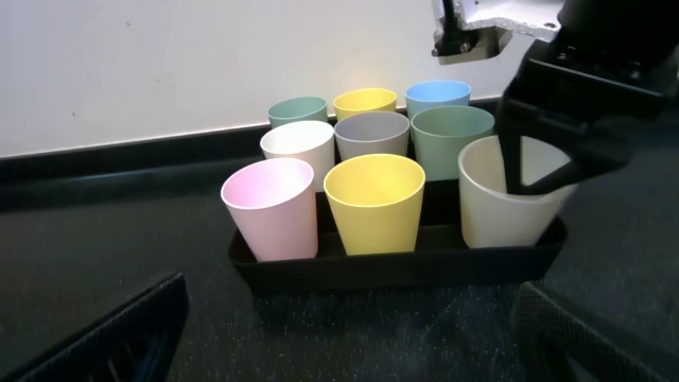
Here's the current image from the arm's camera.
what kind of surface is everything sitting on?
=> a dark, speckled surface
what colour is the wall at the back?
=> white or off-white
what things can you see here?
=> there are nine pastel-coloured cups in a black tray, with a black robot gripper holding one of them.
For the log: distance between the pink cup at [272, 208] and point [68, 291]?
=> The segment joining the pink cup at [272, 208] and point [68, 291] has a length of 24.7 cm.
